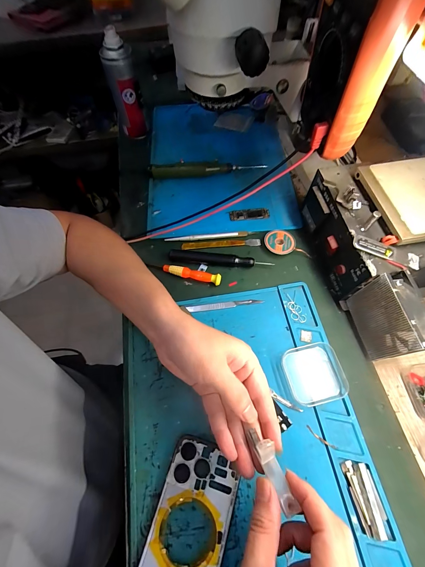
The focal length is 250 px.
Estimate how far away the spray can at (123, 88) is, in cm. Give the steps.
Opposite edges: (108, 25), (137, 138)
Physical span parallel to the image plane ≈ 21.1 cm
Apparent span = √((137 - 108)² + (138 - 25)²) = 117 px
Depth = focal length · physical span / apparent span = 250 · 21.1 / 117 = 45.1 cm
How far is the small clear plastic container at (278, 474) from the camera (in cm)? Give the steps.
Opposite edges: (259, 439), (292, 516)
Physical span parallel to the image plane ≈ 6.9 cm
Apparent span = √((292 - 259)² + (516 - 439)²) = 84 px
Depth = focal length · physical span / apparent span = 250 · 6.9 / 84 = 20.5 cm
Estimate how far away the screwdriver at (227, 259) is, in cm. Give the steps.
Opposite edges: (167, 255), (274, 264)
Physical span parallel to the image plane ≈ 15.7 cm
Apparent span = √((274 - 167)² + (264 - 255)²) = 107 px
Depth = focal length · physical span / apparent span = 250 · 15.7 / 107 = 36.7 cm
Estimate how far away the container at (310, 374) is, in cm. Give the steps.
Opposite edges: (305, 345), (323, 404)
Physical span parallel to the image plane ≈ 7.3 cm
Apparent span = √((323 - 305)² + (404 - 345)²) = 62 px
Depth = focal length · physical span / apparent span = 250 · 7.3 / 62 = 29.4 cm
